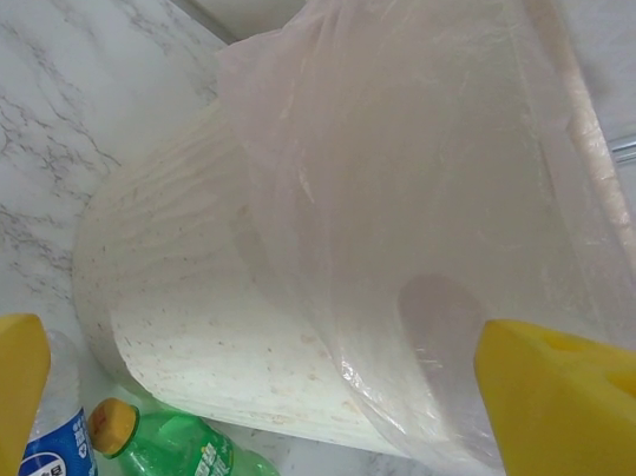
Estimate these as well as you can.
Query: Does a rightward nudge carry the green bottle at 165,445 away from the centre or toward the centre of the image?
Result: Toward the centre.
Query: Is the horizontal gap from the green bottle at 165,445 to the right edge bigger than half the image width?
Result: Yes.
